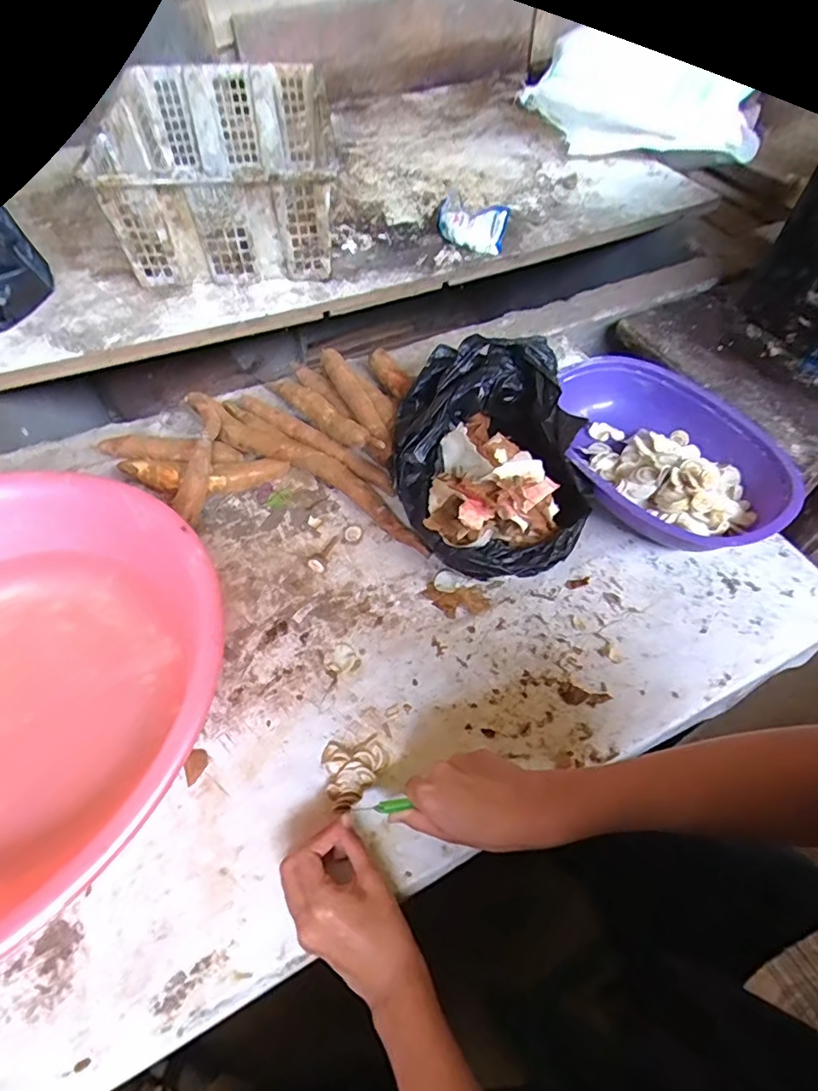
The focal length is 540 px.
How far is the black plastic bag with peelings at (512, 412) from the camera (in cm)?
61.5
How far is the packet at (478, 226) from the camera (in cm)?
91.6
